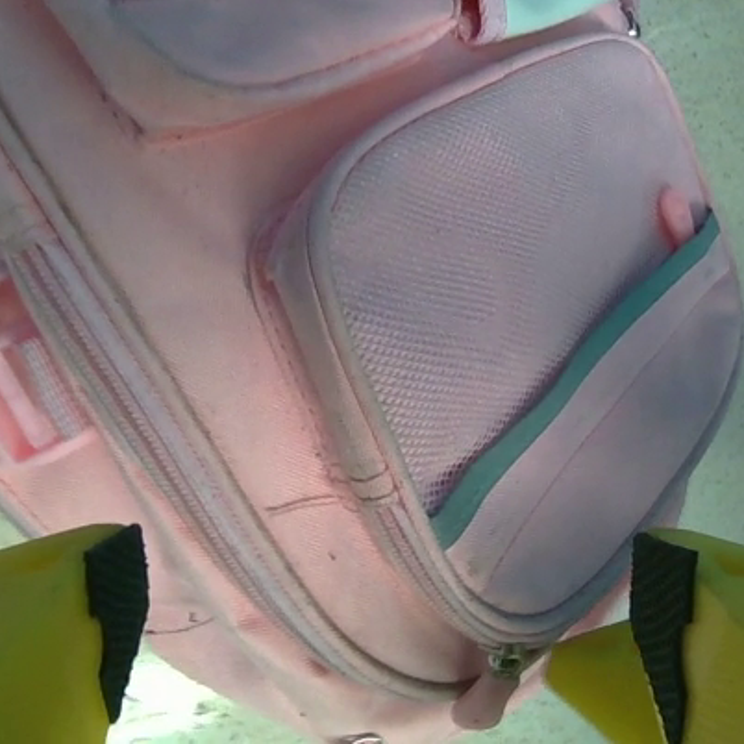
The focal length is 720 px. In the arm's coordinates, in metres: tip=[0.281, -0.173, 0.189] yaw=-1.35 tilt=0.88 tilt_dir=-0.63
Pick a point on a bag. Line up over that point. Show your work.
Bag: pixel (260, 202)
Going straight down, the gripper lands at: (109, 466)
Offset right in the picture ≈ 0.027 m
Offset up in the picture ≈ 0.061 m
Picture right, in the arm's axes = (cos(yaw), sin(yaw)) = (cos(-1.35), sin(-1.35)) = (0.219, -0.976)
Picture up, in the arm's axes = (-sin(yaw), cos(yaw)) = (0.976, 0.219)
Move = offset right · picture right + offset up · picture up = 0.027 · (0.219, -0.976) + 0.061 · (0.976, 0.219) = (0.065, -0.013) m
Target = tip + move = (0.281, -0.173) + (0.065, -0.013) = (0.346, -0.186) m
Distance to move = √(0.065² + (-0.013)²) = 0.066 m
Lined up before moving (within 0.02 m)? 0.066 ≥ 0.02, so no
